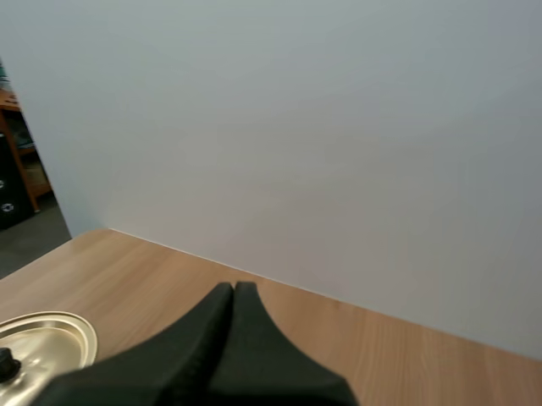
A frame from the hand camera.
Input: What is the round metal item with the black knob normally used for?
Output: It is normally used to cover a pot or pan.
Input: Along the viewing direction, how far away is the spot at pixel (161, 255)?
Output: The spot at pixel (161, 255) sits about 64 cm away.
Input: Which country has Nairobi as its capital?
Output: Kenya
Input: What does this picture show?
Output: A wooden surface against a plain pale wall, with a shiny round metal lid with a black knob at the left and the dark gripper at the bottom.
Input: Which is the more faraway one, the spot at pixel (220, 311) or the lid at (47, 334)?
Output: The lid at (47, 334) is the farther one.
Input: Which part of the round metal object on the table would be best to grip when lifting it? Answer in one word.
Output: Knob
